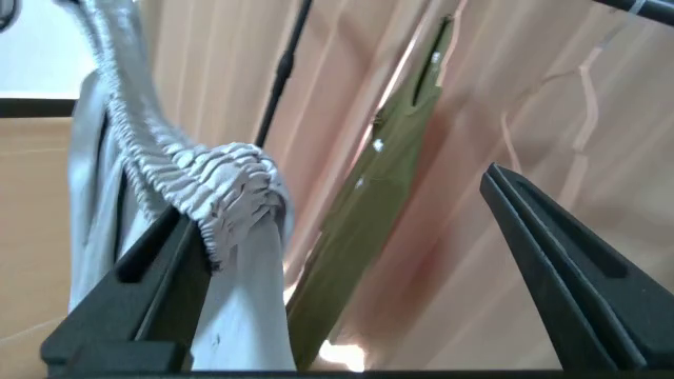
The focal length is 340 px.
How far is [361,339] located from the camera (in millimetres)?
1010

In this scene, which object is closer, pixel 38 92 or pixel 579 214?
pixel 579 214

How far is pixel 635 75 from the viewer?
50.7 cm

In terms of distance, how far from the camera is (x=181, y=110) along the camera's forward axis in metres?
1.196

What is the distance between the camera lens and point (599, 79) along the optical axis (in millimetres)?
533

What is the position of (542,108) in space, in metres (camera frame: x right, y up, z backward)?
(0.361, 0.141, -0.590)

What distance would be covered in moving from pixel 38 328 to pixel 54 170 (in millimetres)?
636

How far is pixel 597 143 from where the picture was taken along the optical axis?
55.9 cm

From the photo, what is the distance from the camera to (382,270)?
2.935ft

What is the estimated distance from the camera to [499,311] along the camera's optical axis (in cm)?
74.0

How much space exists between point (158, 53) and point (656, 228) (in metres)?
1.423

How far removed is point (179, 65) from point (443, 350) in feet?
3.841

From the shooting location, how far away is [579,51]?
537mm

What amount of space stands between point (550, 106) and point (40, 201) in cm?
143.7

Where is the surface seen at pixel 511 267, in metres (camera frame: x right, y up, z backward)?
(0.362, -0.161, -0.700)

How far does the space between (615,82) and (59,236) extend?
1.404m

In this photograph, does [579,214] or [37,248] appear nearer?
[579,214]

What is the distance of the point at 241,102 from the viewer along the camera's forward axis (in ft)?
3.303

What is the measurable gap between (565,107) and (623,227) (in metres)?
0.227

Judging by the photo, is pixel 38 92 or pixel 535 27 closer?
pixel 535 27

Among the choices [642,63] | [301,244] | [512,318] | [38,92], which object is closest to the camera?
[642,63]

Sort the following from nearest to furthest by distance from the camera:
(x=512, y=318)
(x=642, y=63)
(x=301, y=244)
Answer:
1. (x=642, y=63)
2. (x=512, y=318)
3. (x=301, y=244)

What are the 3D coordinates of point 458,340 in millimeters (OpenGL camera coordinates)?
(297, -365, -822)
